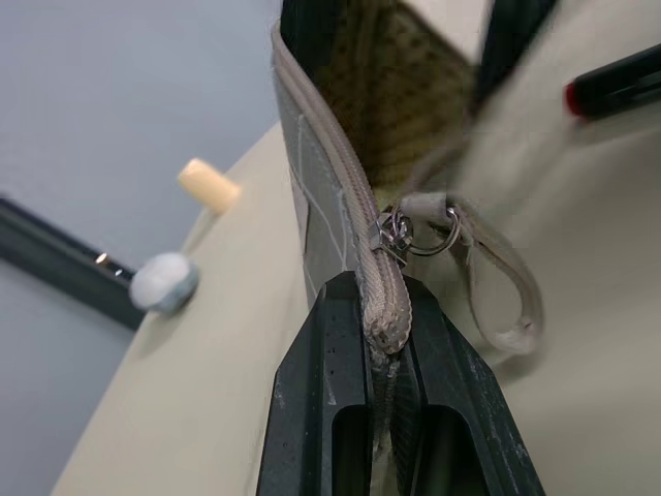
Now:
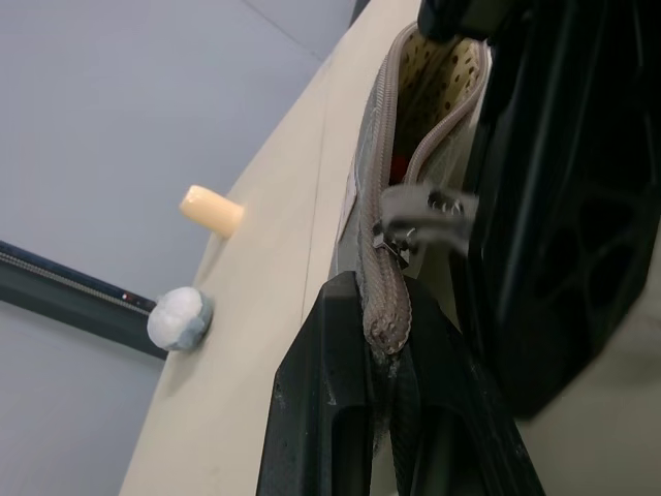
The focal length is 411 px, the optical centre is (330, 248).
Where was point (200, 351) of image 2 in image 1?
[181, 316]
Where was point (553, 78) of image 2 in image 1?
moved
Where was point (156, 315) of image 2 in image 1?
[142, 276]
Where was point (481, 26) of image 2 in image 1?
moved
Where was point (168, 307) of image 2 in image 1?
[155, 269]
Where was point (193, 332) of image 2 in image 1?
[177, 295]
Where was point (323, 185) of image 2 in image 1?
hidden
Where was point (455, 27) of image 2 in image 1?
moved
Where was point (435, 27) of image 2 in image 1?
moved
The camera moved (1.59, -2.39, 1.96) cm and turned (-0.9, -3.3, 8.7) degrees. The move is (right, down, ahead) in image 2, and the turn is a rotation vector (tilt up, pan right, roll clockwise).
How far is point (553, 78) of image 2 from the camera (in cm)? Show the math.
In image 1: it moved, so can't triangulate
Depth ≈ 6.6 cm
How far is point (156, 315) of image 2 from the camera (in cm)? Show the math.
In image 1: (142, 276)
Lens distortion: small
Without the rotation = (142, 276) rotated by (0.9, 3.3, -8.7) degrees = (176, 295)
Parallax in x = 176 − 156 = 20 px
Pixels from centre = 176 − 330 = -154 px
Depth = (focal length × move right − pixels from centre × move ahead) ÷ parallax = (411 × 1.59 − (-154) × 1.96) ÷ 20 = (653.49 − (-301.84)) ÷ 20 = 955.33 ÷ 20 = 47.8 cm
